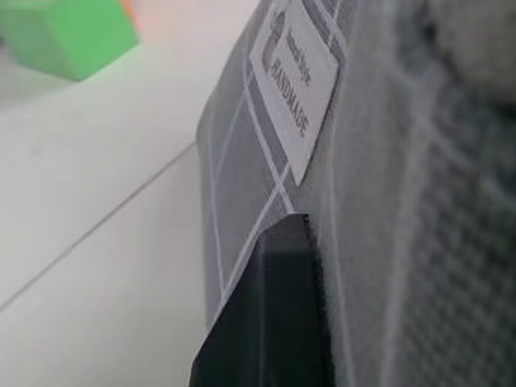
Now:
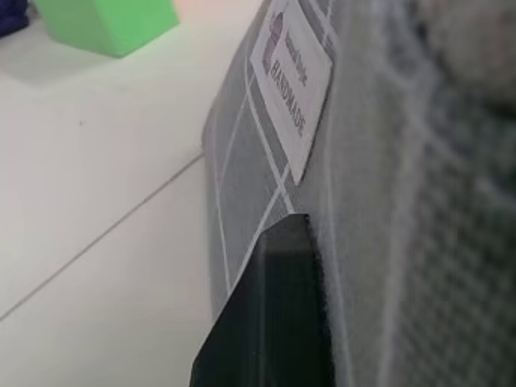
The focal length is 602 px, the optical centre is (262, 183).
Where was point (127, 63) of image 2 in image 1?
[85, 88]
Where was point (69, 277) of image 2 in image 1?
[6, 322]
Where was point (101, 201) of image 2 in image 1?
[45, 237]
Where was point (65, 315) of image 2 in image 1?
out of view
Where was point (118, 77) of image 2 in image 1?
[75, 102]
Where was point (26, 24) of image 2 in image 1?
out of view
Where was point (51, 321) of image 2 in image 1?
out of view
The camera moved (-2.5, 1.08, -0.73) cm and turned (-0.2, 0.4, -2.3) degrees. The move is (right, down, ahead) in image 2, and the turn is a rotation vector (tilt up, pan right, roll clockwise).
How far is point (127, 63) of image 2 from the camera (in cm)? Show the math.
Match in image 1: (85, 88)
Lens distortion: small
With the camera's turn undone = (85, 88) rotated by (0.2, -0.4, 2.3) degrees = (84, 79)
Shift in x = 84 − 127 = -43 px
Pixels from centre = 84 − 262 = -178 px
Depth = (focal length × move right − pixels from centre × move ahead) / shift = (602 × (-2.5) − (-178) × (-0.73)) / (-43) = (-1505 − 129.94) / (-43) = -1634.94 / (-43) = 38.0 cm
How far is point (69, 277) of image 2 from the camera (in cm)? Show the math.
Match in image 1: (6, 322)
Lens distortion: small
With the camera's turn undone = (6, 322) rotated by (0.2, -0.4, 2.3) degrees = (-4, 310)
Shift in x = -4 − 69 = -73 px
Pixels from centre = -4 − 262 = -266 px
Depth = (focal length × move right − pixels from centre × move ahead) / shift = (602 × (-2.5) − (-266) × (-0.73)) / (-73) = (-1505 − 194.18) / (-73) = -1699.18 / (-73) = 23.3 cm
